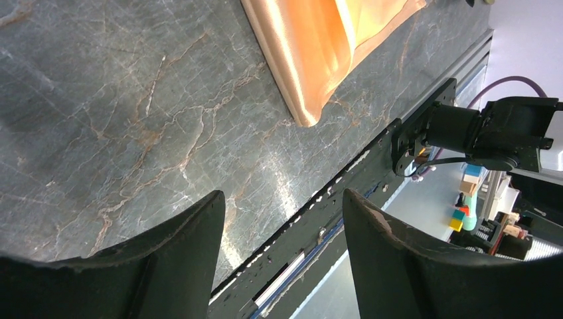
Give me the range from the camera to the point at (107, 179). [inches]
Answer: Its depth is about 5.8 in.
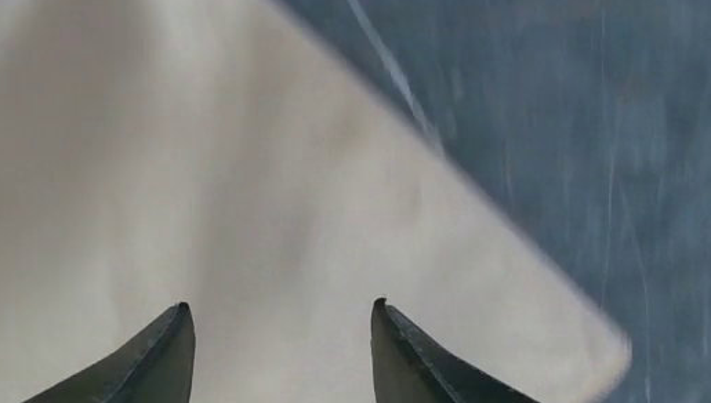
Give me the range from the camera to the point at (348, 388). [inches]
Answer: Its depth is about 8.7 in.
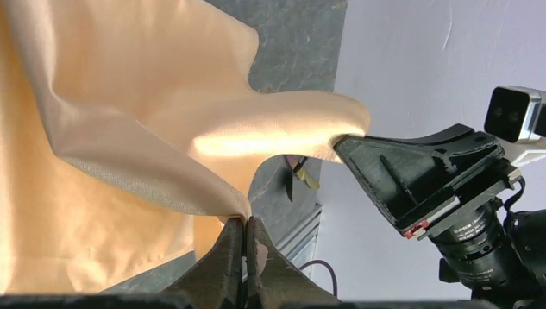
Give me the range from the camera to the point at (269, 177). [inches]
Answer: Its depth is about 21.3 in.
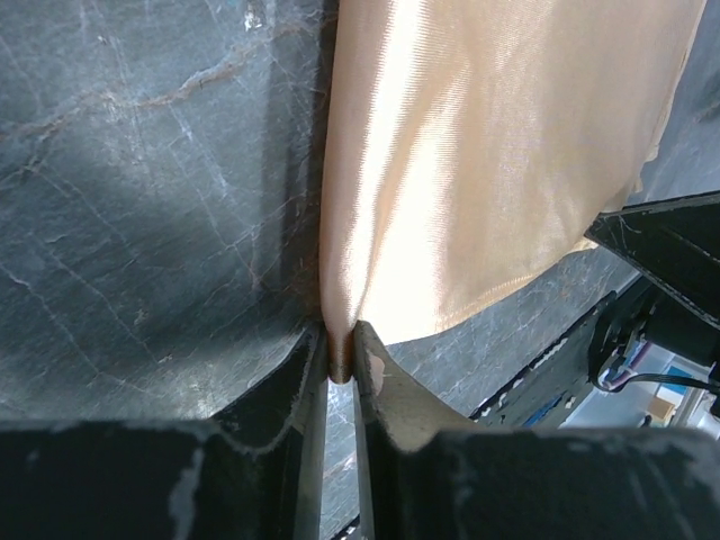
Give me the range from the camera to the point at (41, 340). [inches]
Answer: Its depth is about 3.8 in.
